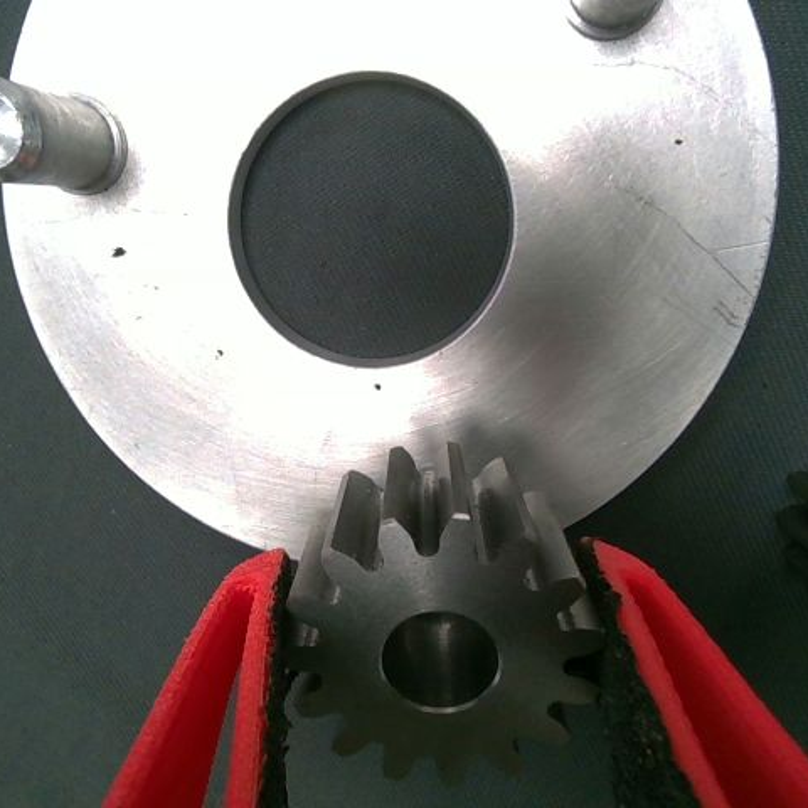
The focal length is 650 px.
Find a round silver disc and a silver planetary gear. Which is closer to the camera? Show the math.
Round silver disc: pixel (623, 354), depth ≈ 11.6 cm
Silver planetary gear: pixel (436, 648), depth ≈ 9.0 cm
Comparison: 9.0 < 11.6
Closer to the camera: silver planetary gear
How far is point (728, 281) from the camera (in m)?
0.112
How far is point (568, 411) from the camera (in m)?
0.120
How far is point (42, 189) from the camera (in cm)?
11.6
